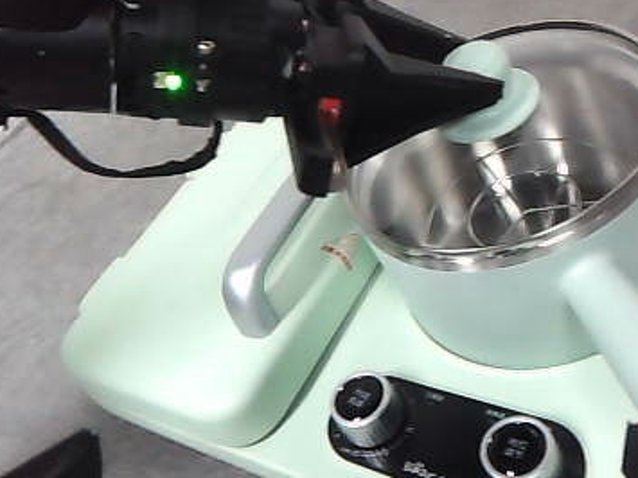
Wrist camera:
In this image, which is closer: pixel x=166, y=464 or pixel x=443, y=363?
Pixel x=443, y=363.

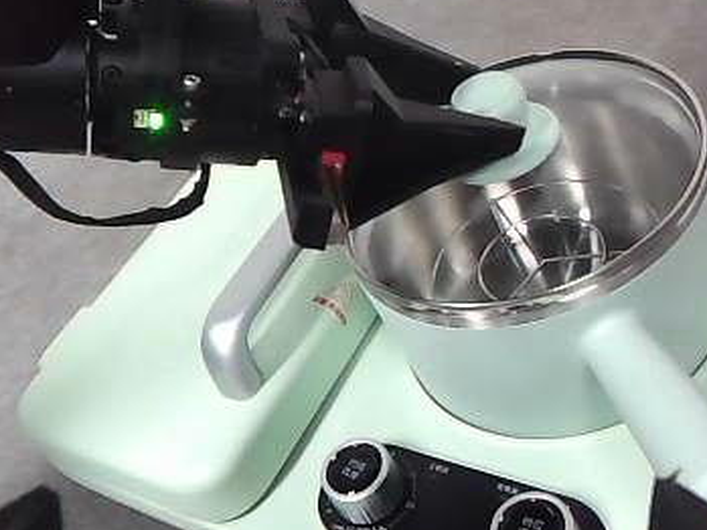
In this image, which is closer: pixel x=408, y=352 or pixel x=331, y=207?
Pixel x=331, y=207.

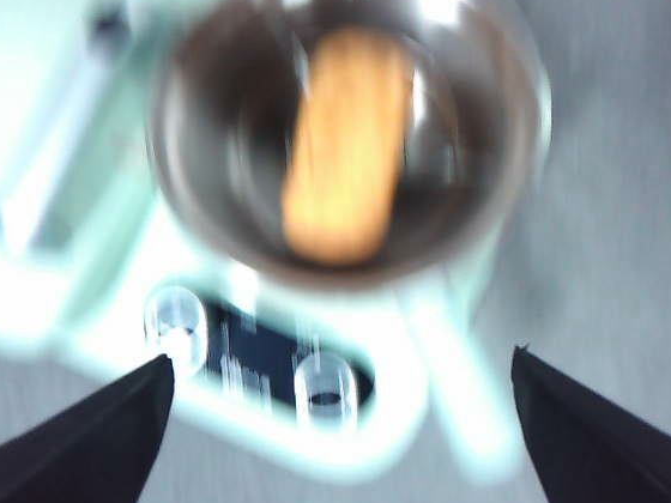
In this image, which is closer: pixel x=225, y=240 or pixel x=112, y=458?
Pixel x=112, y=458.

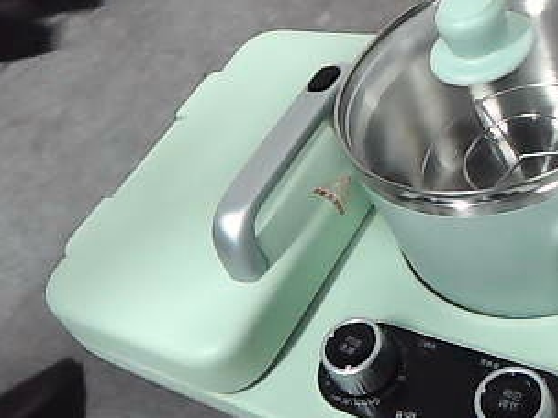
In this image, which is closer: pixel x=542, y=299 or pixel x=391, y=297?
Pixel x=542, y=299.

